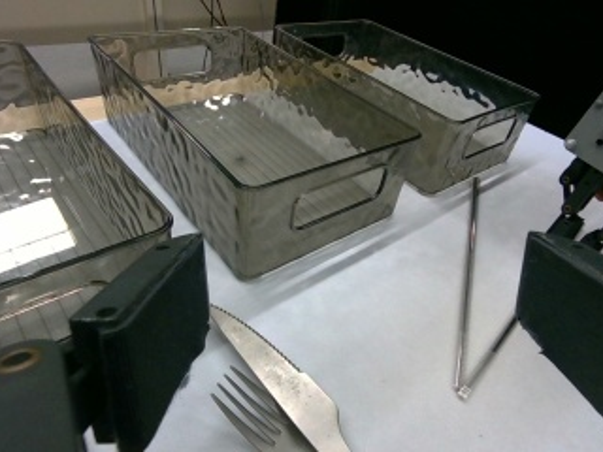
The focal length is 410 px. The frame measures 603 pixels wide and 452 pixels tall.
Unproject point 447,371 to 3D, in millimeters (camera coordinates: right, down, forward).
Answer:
(86, 86, 233)

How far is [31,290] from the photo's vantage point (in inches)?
6.48

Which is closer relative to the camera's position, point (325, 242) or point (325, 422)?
point (325, 422)

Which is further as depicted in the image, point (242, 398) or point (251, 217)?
point (251, 217)

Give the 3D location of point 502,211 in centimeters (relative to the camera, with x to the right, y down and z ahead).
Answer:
(18.7, -1.3, 36.7)

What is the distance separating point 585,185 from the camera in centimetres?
27.1

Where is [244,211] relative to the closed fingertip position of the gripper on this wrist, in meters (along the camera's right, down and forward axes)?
(-0.050, -0.015, 0.120)

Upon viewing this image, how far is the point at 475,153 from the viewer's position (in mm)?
375

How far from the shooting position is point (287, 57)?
15.41 inches

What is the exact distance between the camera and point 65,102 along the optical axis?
27.5 centimetres

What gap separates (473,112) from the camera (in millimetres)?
460

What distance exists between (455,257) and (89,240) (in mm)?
262

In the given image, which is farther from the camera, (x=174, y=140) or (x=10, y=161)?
(x=10, y=161)

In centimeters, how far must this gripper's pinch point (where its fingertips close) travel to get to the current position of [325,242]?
18.5

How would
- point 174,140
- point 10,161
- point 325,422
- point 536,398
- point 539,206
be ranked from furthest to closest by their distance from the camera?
point 539,206, point 10,161, point 174,140, point 536,398, point 325,422

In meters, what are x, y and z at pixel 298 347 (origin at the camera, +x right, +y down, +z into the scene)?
(-0.001, 0.070, 0.237)

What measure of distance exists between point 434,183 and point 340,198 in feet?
0.294

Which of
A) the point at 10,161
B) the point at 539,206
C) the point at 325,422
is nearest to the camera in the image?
the point at 325,422

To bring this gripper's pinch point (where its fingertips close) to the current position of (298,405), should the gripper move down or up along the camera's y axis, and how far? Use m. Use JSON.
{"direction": "down", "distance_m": 0.080}

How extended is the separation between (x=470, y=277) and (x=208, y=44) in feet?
1.135

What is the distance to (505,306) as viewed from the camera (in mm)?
277

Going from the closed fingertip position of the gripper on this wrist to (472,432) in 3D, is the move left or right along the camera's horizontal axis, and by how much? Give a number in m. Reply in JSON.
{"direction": "right", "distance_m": 0.071}

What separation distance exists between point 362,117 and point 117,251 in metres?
0.228

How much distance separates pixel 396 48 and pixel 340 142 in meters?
0.228

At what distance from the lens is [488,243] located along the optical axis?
32.8 cm

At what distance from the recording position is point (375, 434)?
7.98 inches

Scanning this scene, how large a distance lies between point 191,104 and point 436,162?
0.882 feet
